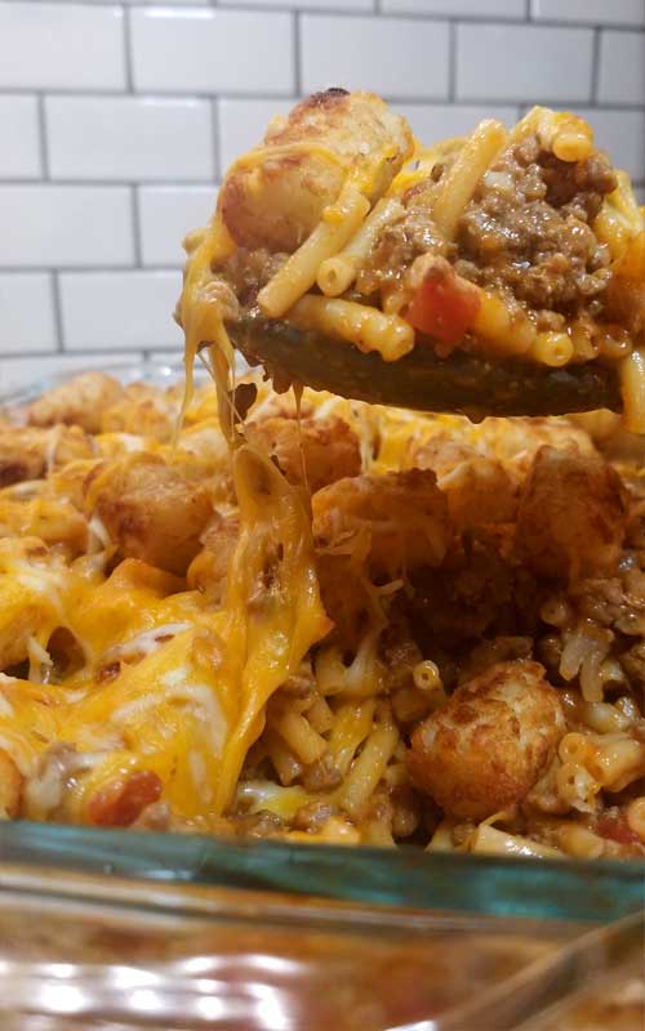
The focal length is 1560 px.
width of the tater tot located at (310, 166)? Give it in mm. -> 19 mm.
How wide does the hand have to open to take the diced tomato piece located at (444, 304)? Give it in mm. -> 12 mm.
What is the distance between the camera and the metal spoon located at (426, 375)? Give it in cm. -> 29.2 cm.
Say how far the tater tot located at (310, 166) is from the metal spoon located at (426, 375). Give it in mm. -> 44 mm.
